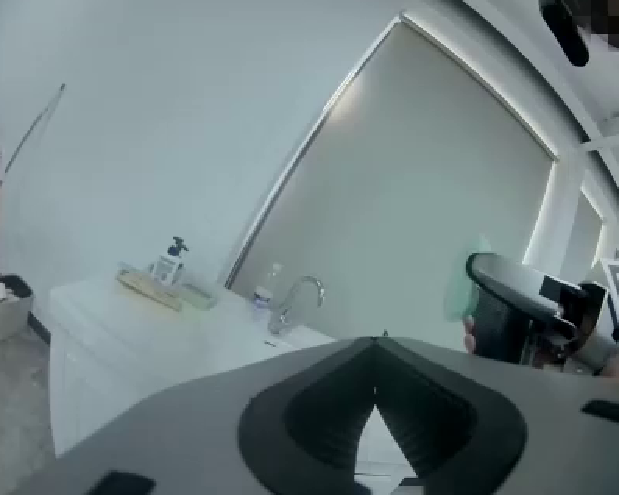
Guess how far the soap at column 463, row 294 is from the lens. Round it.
Approximately 16 centimeters.

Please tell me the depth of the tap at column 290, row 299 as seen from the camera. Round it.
Approximately 88 centimeters.

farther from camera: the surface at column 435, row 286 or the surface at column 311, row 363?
The surface at column 435, row 286.

